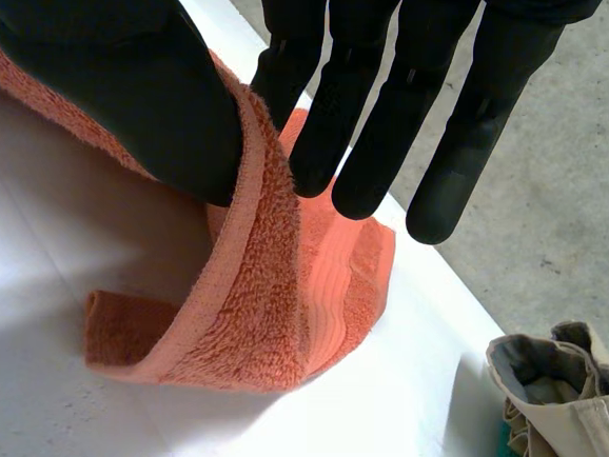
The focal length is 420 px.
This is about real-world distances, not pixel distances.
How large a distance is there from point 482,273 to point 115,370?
571 millimetres

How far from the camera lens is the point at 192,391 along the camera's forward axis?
0.175 m

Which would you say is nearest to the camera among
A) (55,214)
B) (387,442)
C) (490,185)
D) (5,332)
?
(5,332)

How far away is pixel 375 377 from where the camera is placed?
0.918ft

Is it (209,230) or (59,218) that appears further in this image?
(209,230)

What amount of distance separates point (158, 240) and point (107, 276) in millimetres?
39

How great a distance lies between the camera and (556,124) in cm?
54.4

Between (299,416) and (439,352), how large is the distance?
21.7 cm

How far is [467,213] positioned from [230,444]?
0.525m

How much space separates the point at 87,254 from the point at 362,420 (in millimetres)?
176

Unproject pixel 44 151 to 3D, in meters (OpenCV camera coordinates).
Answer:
(-0.127, -0.038, 0.202)

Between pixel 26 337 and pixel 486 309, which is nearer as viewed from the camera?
pixel 26 337

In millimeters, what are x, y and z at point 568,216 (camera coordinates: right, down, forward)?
(353, -16, 553)

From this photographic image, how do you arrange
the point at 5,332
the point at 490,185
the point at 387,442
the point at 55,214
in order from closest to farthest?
the point at 5,332, the point at 55,214, the point at 387,442, the point at 490,185

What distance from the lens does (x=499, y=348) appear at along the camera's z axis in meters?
0.356

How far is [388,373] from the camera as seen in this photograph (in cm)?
29.5

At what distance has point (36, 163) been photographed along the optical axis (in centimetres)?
19.4

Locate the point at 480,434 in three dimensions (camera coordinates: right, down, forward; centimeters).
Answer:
(14.4, 16.8, 33.6)

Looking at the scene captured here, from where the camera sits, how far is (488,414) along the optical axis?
37.1cm

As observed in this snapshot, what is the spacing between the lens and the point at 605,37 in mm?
509

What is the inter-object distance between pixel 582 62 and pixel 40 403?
0.644 metres

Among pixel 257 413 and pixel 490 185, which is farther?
pixel 490 185

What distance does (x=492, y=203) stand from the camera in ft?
1.943
